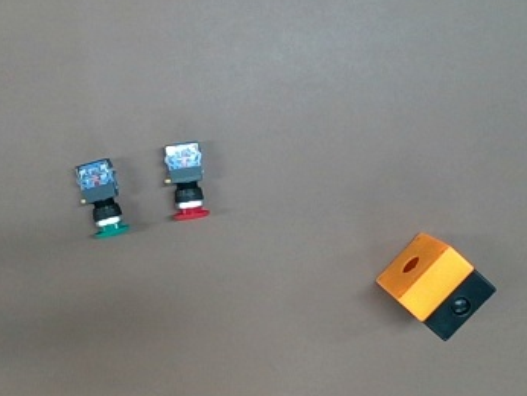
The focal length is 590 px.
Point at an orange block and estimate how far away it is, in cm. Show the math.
Position in the image: (427, 271)
Edges: (399, 301), (450, 247)
Apparent size = √((450 - 399)² + (301 - 247)²) = 74 px
Physical size ≈ 7.0 cm
Depth = focal length · physical size / apparent size = 590 · 7.0 / 74 = 55.8 cm
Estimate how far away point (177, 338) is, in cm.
65.2
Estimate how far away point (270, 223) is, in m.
0.629
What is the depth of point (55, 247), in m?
0.634
